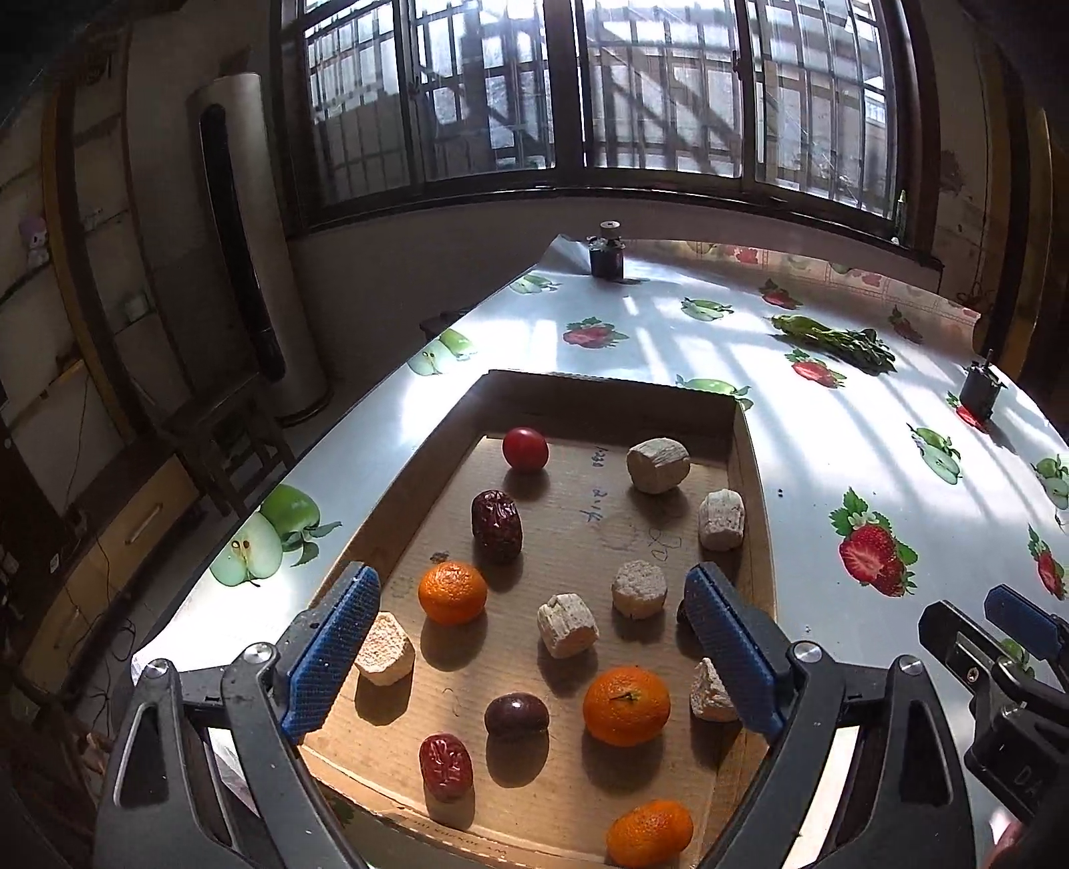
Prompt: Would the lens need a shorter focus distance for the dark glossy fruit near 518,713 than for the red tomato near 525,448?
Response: yes

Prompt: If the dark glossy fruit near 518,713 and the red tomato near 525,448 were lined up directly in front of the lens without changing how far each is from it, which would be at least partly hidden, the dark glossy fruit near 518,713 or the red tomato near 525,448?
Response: the red tomato

